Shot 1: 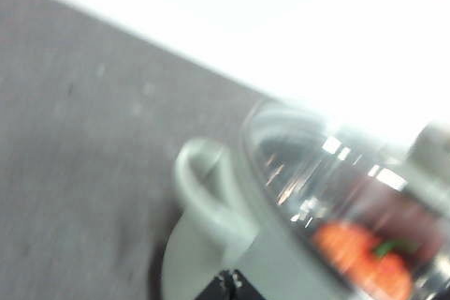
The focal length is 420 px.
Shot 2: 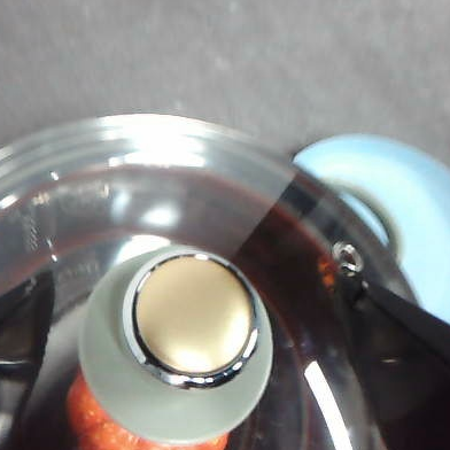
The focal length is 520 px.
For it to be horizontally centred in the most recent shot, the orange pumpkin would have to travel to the right.
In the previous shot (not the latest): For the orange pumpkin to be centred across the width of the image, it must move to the left.
